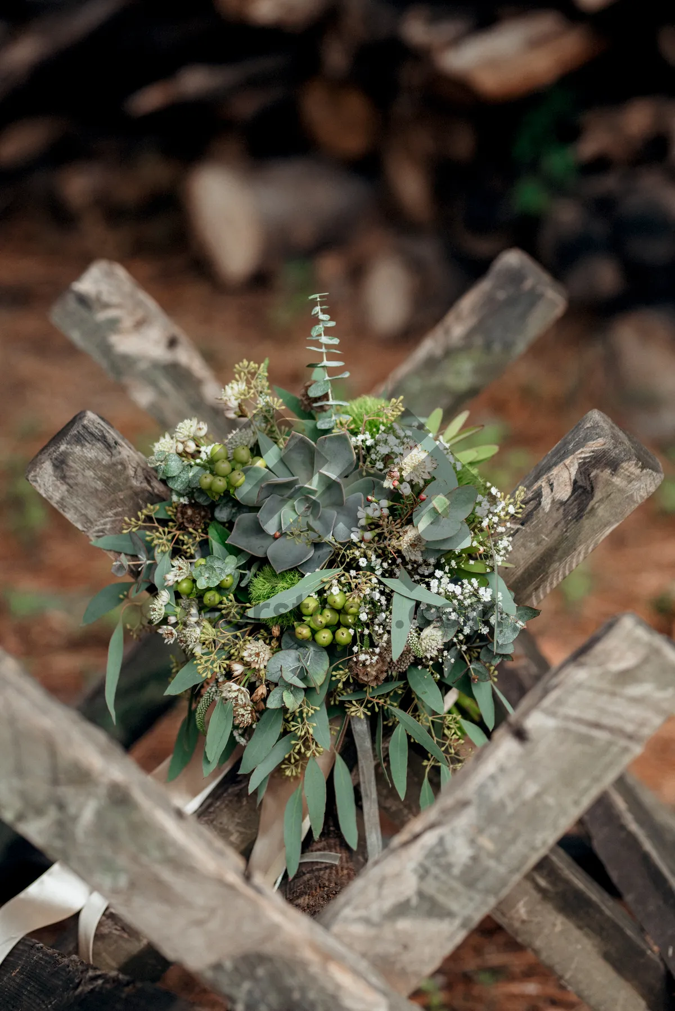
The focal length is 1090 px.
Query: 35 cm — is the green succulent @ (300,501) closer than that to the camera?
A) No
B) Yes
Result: A)
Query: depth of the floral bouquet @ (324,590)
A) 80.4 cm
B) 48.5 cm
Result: A)
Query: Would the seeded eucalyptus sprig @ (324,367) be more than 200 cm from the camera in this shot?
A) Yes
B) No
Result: B)
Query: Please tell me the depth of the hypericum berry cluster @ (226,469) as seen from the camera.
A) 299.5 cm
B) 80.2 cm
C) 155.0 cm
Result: B)
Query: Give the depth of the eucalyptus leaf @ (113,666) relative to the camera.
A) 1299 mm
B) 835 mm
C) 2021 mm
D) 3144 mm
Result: B)
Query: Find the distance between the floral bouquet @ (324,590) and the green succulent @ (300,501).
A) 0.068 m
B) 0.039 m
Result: A)
